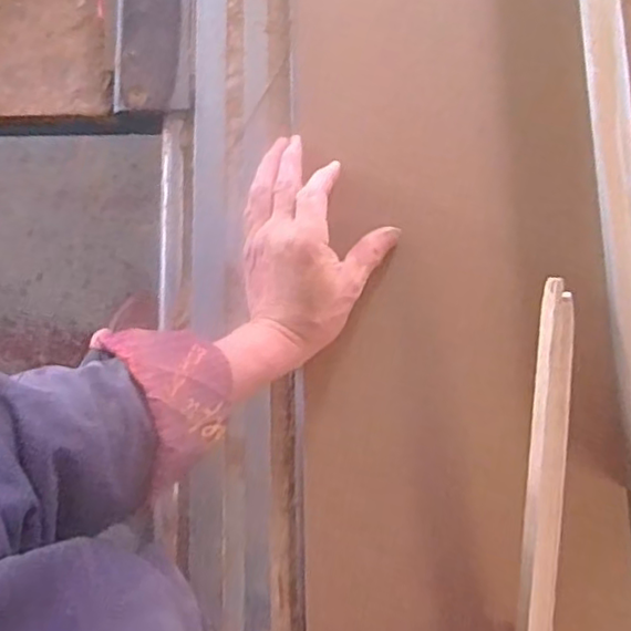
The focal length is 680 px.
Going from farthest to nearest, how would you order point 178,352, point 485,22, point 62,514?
1. point 485,22
2. point 178,352
3. point 62,514

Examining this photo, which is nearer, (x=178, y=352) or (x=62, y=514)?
(x=62, y=514)

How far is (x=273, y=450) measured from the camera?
551 millimetres

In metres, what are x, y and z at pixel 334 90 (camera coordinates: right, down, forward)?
(0.016, -0.191, 0.554)

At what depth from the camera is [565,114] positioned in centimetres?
54.1

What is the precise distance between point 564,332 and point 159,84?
14.79 inches

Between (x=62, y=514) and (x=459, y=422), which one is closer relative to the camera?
(x=62, y=514)

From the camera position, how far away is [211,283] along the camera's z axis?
561 mm

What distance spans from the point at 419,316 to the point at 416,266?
39mm

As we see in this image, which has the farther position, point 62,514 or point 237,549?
point 237,549

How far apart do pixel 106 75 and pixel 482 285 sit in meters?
0.376

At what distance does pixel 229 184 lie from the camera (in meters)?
0.563

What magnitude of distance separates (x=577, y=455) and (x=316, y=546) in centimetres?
21.3

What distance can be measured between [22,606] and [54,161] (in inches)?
51.00

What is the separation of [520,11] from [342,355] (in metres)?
0.318

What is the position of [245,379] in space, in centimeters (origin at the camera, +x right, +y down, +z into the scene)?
(-4.7, 4.1, 46.8)

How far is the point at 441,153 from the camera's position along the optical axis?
0.540 metres

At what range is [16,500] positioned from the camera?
1.103ft

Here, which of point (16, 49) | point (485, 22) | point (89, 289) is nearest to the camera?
point (485, 22)

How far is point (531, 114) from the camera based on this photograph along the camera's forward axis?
1.764ft

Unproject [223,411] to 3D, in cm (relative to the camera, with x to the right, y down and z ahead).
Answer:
(-6.0, 6.0, 45.4)

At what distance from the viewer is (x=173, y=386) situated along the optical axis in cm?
42.9

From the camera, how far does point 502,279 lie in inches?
21.27
